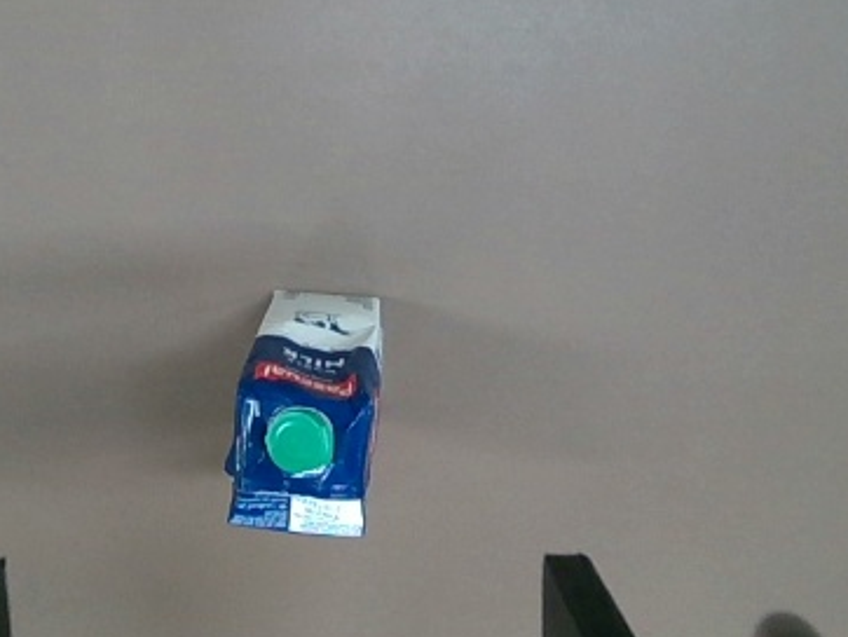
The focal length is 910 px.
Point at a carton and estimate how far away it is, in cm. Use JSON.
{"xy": [305, 418], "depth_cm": 44.5}
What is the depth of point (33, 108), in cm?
62.7
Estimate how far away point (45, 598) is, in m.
0.682
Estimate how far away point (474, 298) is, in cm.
63.7
